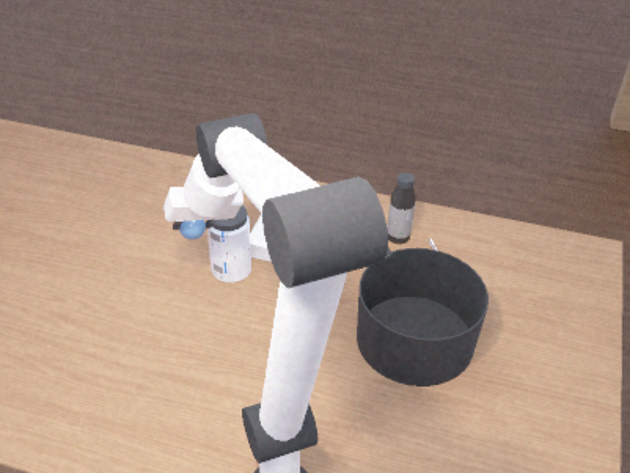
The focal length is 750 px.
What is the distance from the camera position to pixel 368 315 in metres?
1.147

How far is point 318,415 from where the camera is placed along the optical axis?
113.9 centimetres

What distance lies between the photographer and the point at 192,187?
3.355ft

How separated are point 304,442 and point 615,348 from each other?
625mm

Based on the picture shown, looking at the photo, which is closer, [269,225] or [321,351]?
[269,225]

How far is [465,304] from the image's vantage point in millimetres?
1265

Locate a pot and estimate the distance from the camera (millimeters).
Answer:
[420,310], 1302 millimeters

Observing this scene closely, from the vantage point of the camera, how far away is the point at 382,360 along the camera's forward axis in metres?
1.177

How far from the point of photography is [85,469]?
3.475 feet

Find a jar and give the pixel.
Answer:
[230, 247]

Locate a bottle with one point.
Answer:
[401, 209]

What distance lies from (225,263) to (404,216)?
0.339m

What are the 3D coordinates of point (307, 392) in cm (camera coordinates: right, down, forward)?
(-0.8, 16.0, 77.2)

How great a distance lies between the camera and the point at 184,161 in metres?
1.616

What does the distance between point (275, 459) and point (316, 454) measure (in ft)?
0.607

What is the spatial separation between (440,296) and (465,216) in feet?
0.833

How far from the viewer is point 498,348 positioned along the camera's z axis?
49.17 inches

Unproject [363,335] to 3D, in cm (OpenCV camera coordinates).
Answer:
(7.7, 15.7, 119.4)
